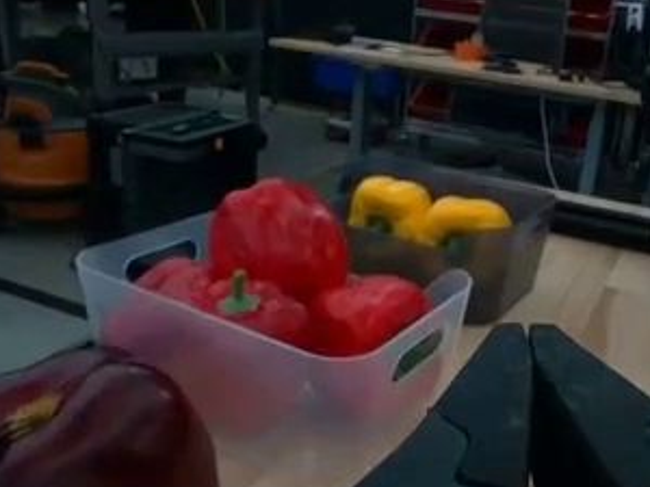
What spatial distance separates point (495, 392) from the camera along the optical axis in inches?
3.08

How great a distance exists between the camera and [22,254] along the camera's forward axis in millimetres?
2690

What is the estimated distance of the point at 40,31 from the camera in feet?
12.009

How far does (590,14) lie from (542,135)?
2.137ft

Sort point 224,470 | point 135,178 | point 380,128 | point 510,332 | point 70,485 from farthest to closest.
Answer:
1. point 380,128
2. point 135,178
3. point 224,470
4. point 70,485
5. point 510,332

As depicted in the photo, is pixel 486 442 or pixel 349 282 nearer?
pixel 486 442

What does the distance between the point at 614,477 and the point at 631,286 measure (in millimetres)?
598

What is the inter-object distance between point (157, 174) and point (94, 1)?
136.8 centimetres

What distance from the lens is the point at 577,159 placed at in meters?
3.300

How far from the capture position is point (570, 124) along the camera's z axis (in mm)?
3295

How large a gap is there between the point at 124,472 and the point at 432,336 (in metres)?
0.227

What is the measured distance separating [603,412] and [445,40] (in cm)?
375.3

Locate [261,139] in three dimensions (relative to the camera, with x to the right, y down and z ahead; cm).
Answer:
(-22.2, -38.9, 272.4)

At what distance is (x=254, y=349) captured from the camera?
0.344 metres

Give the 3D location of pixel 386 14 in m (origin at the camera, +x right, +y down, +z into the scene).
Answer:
(0.367, -1.334, 4.079)

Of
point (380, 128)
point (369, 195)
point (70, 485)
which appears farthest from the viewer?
point (380, 128)

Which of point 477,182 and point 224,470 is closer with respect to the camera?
point 224,470

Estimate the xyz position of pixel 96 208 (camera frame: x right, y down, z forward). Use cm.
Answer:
(-77.8, -12.3, 267.8)

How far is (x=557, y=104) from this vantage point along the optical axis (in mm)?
3297

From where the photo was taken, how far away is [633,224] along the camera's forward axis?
28.73 inches

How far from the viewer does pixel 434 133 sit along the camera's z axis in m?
3.700

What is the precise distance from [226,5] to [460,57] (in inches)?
56.27

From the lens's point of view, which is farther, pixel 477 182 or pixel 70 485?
pixel 477 182
